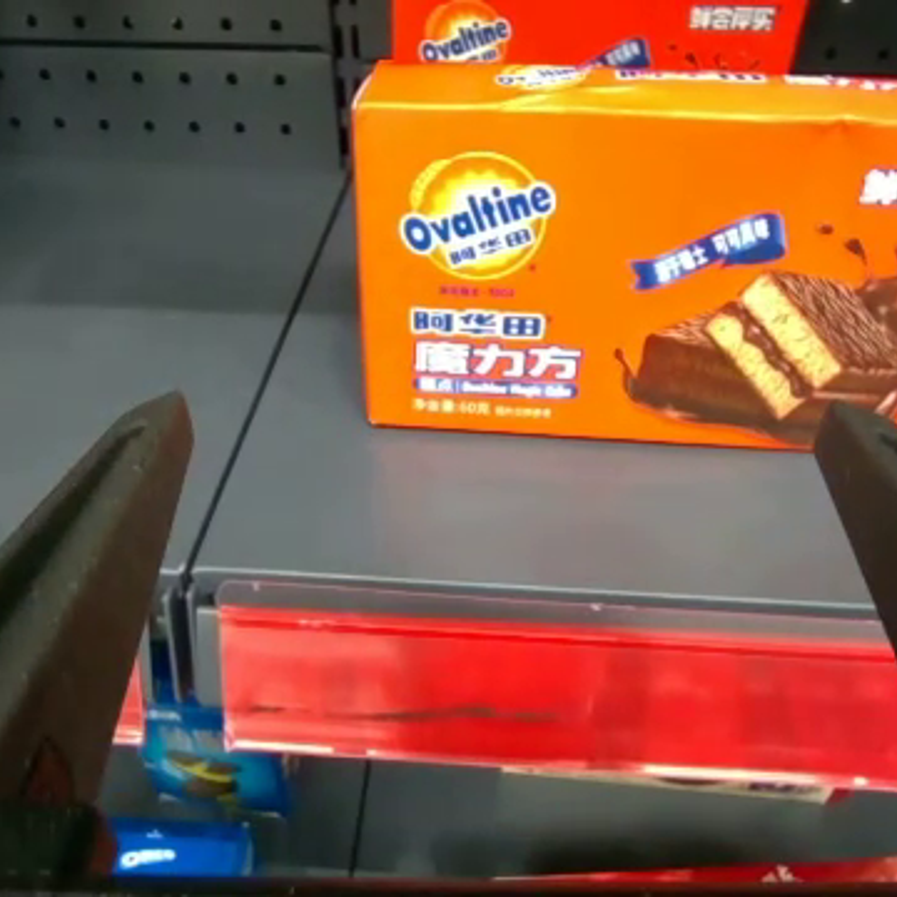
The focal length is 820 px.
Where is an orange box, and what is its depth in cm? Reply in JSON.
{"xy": [706, 250], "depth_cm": 23.6}
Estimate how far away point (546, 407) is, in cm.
26.8
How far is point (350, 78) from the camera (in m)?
0.44
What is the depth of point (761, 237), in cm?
23.2
